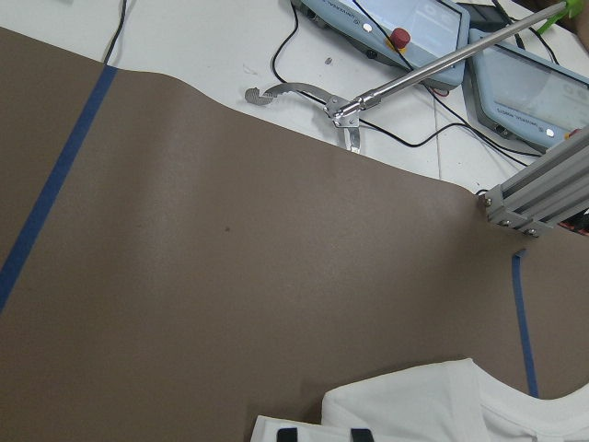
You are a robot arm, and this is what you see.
* **the spot at pixel <145, 89> camera range:** 0.34 meters
* **the spot at pixel <17, 255> camera distance:** 0.26 meters
* **the spot at pixel <266, 45> distance to camera:** 0.59 meters
* **the spot at pixel <246, 213> distance to camera:** 0.33 meters
